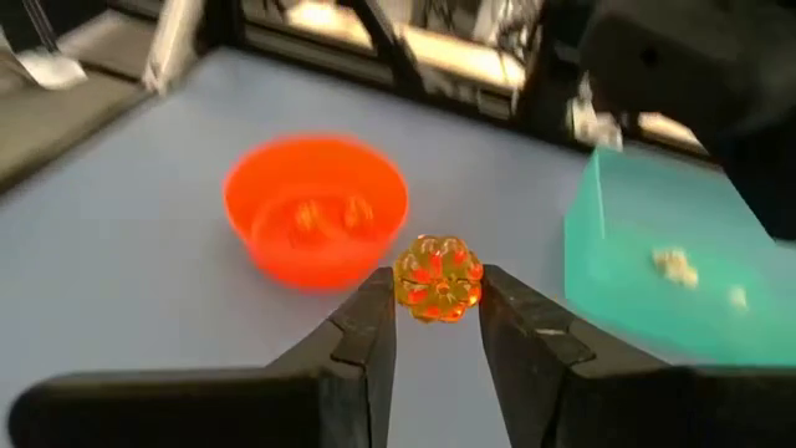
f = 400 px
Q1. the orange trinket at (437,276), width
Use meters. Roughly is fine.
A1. 0.02

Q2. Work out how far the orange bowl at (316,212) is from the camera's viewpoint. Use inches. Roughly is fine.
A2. 12

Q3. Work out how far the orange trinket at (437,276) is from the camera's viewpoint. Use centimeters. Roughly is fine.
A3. 10

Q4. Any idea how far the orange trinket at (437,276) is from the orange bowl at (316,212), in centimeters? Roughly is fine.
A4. 21

